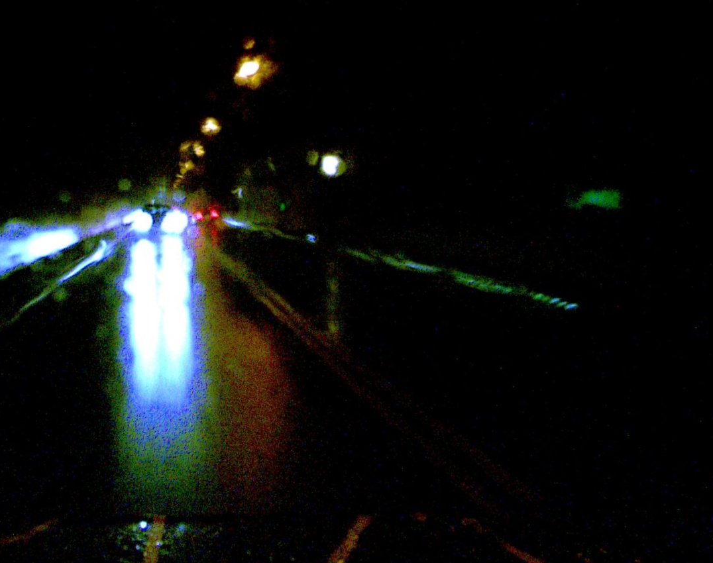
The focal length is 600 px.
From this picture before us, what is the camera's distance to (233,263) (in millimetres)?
16190

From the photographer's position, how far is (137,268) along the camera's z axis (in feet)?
48.7

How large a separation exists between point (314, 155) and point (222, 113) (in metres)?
6.25

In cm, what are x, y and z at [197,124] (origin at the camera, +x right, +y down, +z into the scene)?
(-637, -655, 2451)

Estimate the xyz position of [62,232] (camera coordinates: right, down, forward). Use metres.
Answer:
(-9.31, -1.46, 18.15)

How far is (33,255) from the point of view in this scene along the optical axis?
13.5 meters

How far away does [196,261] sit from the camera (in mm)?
16495

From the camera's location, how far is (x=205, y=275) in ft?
45.1

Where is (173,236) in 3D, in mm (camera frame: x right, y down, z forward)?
(-8146, -1975, 27090)

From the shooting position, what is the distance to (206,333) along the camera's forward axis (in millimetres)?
7740

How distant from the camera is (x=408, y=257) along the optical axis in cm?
1649

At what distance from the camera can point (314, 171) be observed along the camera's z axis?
28.1 m

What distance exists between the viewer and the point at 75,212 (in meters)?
21.6

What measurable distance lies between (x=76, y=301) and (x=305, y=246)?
1282cm
